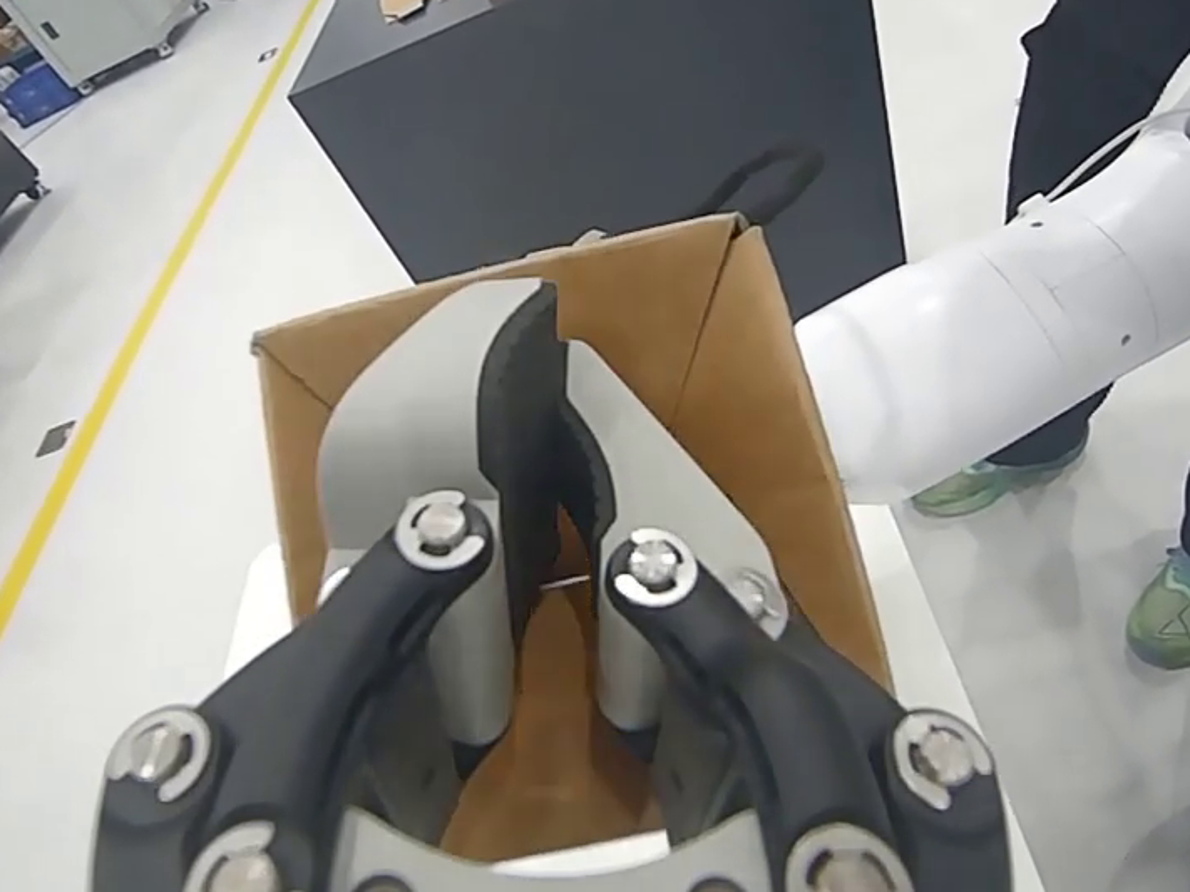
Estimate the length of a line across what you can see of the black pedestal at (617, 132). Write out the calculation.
Physical size ≈ 70.3 cm
Edge pixels: (385, 237), (872, 18)
Apparent size = √((872 - 385)² + (237 - 18)²) = 534 px
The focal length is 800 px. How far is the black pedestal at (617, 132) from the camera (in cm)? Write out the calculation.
Depth = focal length · physical size / apparent size = 800 · 70.3 / 534 = 105.3 cm
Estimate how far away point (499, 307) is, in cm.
10.9
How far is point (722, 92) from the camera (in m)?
1.016
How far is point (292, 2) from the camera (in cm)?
471.3
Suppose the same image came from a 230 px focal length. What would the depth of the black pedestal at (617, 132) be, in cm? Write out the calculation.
Depth = focal length · physical size / apparent size = 230 · 70.3 / 534 = 30.3 cm
